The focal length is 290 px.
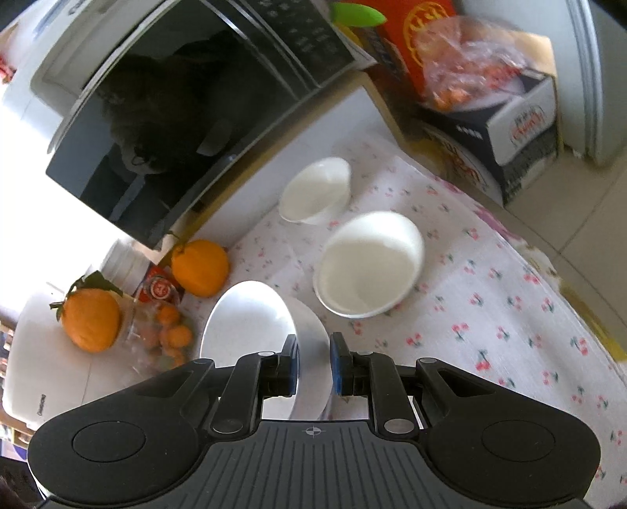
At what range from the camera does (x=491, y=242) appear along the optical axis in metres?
0.24

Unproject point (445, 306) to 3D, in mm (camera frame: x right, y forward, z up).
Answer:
(119, 247, -33)

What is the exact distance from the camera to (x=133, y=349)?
1.247ft

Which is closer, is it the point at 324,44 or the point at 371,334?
the point at 371,334

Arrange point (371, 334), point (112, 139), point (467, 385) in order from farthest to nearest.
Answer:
point (112, 139), point (371, 334), point (467, 385)

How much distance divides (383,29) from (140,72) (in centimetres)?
42.8

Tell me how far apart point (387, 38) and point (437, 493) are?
0.64m

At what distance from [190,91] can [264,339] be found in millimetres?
339

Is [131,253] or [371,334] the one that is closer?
[371,334]

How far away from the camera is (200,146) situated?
0.37 m

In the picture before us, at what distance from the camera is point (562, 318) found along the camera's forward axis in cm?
17.3

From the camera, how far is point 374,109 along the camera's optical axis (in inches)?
17.86

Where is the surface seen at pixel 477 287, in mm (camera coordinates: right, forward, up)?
(147, 234, -15)

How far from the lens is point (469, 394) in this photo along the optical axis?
0.07 meters

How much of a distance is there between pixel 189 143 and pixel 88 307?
273 millimetres

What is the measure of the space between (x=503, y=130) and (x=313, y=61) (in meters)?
0.36

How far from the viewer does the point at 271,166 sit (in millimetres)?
466

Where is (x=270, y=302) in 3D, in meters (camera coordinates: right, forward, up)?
(-0.027, 0.182, -0.020)

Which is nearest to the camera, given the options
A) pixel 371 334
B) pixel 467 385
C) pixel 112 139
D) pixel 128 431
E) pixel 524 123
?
pixel 128 431

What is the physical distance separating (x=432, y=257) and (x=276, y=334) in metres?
0.18

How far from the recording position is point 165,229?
0.42 m

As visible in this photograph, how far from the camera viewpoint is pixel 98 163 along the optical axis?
314mm

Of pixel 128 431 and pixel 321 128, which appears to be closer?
pixel 128 431
